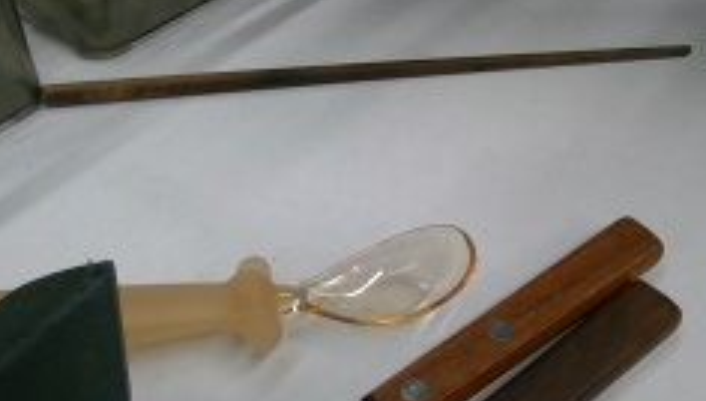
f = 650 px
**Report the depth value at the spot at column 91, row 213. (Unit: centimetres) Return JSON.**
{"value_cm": 18.5}

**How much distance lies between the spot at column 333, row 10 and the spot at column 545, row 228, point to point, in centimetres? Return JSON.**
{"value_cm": 13.7}

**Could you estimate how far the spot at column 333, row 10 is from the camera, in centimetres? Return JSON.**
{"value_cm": 27.8}

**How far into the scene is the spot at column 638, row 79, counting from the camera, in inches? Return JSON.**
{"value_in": 10.3}

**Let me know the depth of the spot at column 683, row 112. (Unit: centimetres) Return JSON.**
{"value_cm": 24.7}

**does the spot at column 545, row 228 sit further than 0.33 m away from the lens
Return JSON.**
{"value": false}

